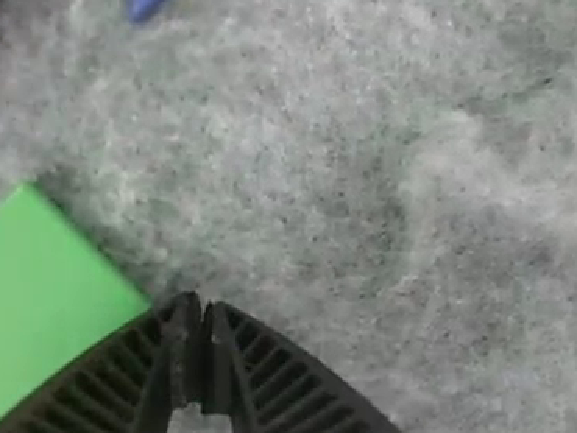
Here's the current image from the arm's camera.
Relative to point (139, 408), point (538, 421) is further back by 44 millimetres.
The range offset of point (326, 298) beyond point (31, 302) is 21 millimetres.
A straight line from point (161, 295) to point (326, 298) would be 30 millimetres long.
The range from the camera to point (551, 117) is 136 millimetres.
